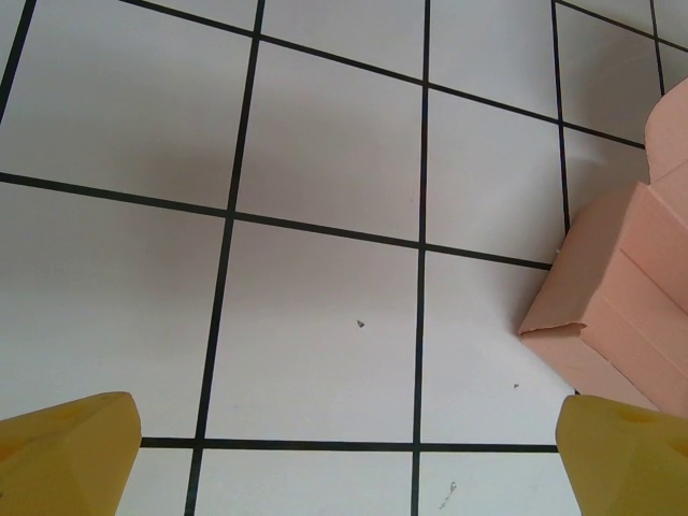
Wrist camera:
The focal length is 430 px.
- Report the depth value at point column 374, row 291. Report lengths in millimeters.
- 213 millimeters
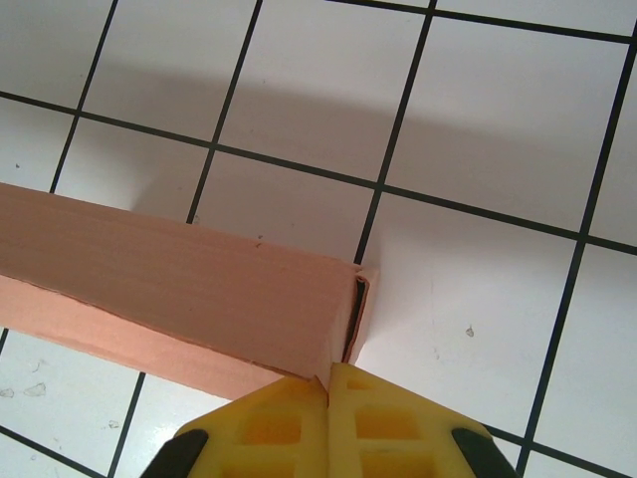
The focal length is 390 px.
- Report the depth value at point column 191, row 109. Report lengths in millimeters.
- 235 millimeters
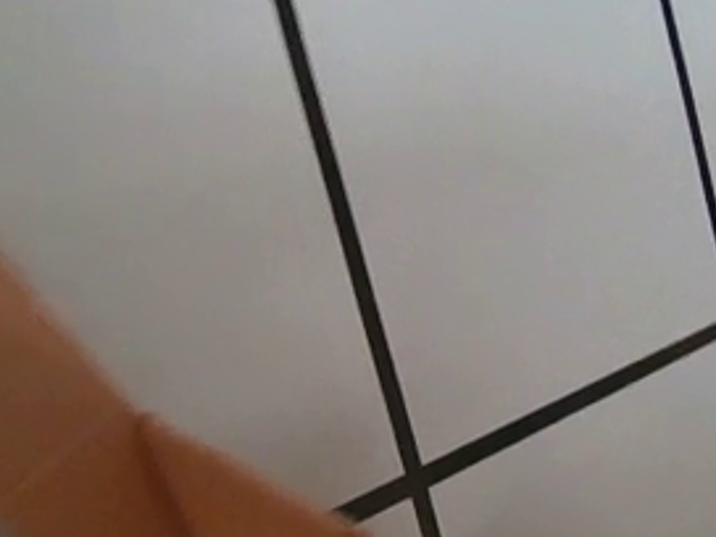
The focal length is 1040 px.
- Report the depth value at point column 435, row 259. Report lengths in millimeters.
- 180 millimeters
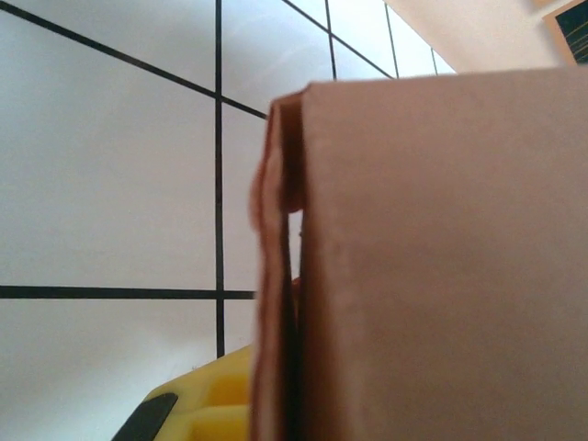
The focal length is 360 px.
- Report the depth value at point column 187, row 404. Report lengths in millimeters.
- 61 millimeters
